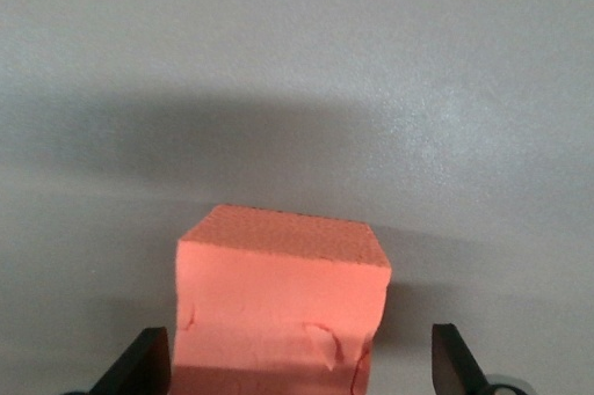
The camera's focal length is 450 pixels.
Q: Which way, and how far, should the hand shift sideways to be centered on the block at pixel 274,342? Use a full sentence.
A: Compared with the fingertips, the block at pixel 274,342 sits off to the side by 0.006m left.
